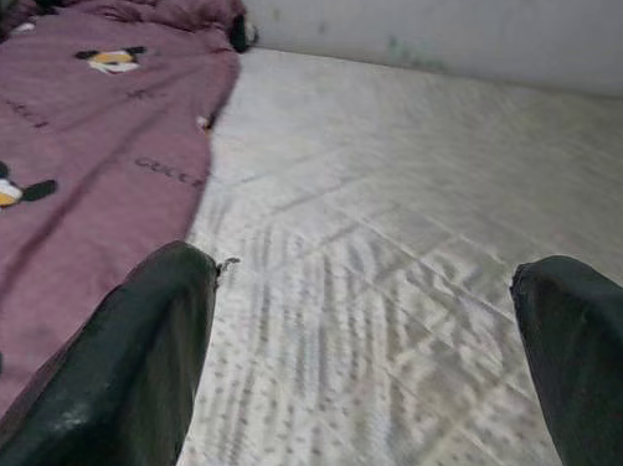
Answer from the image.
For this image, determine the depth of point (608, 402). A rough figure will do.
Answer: 7 centimetres
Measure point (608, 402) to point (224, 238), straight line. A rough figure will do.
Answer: 63 centimetres
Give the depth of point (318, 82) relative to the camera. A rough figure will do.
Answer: 117 centimetres
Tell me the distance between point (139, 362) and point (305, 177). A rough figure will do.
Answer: 77 centimetres
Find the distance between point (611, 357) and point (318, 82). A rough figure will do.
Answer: 116 centimetres
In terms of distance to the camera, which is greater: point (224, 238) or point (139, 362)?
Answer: point (224, 238)
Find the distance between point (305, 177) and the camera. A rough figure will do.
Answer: 83 centimetres
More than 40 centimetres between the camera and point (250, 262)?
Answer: yes
